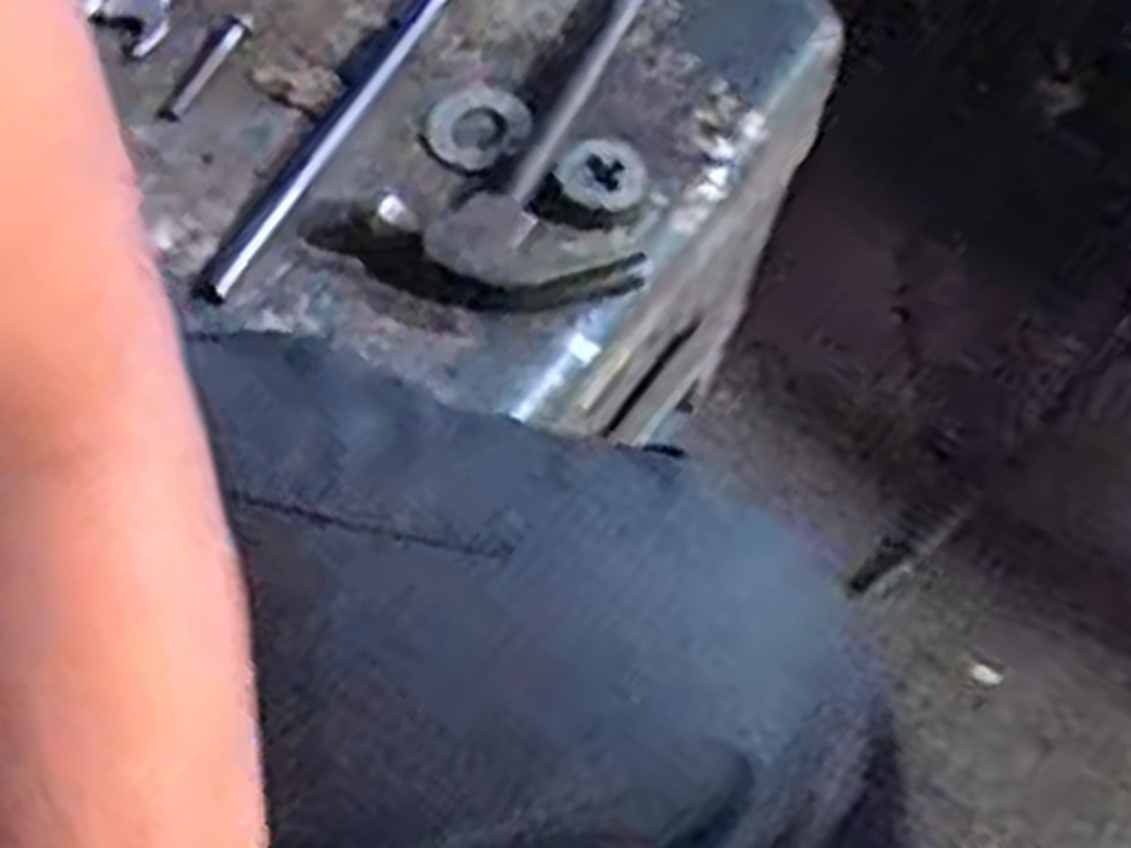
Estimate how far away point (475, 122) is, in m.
0.642
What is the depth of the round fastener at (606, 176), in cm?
61.4
